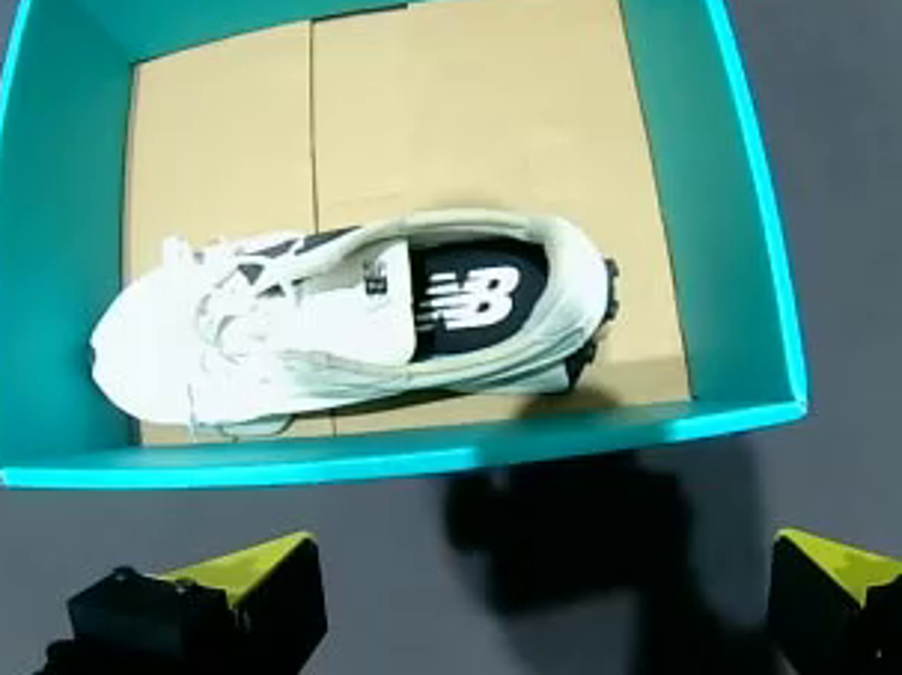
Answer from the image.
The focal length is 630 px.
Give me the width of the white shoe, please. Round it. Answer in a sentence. It measures about 3 inches.
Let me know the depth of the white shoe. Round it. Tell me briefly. Somewhere near 11 inches.
